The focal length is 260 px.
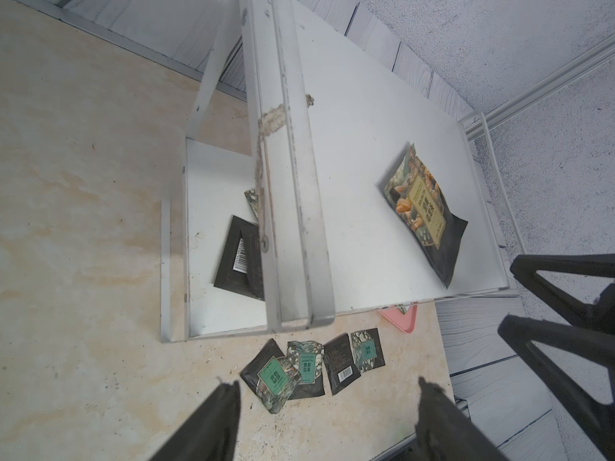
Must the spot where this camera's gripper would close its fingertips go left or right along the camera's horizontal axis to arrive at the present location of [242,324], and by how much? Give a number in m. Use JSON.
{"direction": "left", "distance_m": 0.071}

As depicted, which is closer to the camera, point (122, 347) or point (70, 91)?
point (122, 347)

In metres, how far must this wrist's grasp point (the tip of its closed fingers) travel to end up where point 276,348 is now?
0.380

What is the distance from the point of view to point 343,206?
0.150 m

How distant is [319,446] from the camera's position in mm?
433

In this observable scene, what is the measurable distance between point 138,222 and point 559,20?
2.742 feet

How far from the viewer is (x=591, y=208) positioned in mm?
556

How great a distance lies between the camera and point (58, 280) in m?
0.320

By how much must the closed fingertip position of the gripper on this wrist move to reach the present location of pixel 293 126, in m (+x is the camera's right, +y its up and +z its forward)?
(-0.010, 0.097, 0.022)

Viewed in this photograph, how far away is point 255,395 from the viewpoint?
0.402 m

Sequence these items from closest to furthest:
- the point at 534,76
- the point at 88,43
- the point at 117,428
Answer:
1. the point at 117,428
2. the point at 88,43
3. the point at 534,76

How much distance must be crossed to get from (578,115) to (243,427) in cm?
93.2

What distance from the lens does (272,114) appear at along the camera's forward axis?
0.135m

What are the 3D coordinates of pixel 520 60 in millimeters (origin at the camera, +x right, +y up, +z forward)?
(482, 359, 581)

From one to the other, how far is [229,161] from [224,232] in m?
0.083

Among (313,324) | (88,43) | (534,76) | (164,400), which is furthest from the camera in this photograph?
(534,76)

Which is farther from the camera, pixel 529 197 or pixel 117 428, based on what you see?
pixel 529 197

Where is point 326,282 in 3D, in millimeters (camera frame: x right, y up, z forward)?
(8, -19, 98)

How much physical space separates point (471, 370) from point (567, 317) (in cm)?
69.8

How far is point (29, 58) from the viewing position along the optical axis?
37.6 cm

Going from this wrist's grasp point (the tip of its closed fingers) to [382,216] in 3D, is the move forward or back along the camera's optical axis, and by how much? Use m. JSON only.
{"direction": "forward", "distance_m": 0.076}

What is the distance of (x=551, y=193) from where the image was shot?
0.618 meters

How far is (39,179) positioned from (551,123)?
1010mm

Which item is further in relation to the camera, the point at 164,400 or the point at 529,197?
the point at 529,197

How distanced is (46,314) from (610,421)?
48.7cm

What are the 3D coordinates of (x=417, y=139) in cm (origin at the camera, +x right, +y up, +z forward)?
(9.9, 7.6, 23.1)

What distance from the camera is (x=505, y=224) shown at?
694 mm
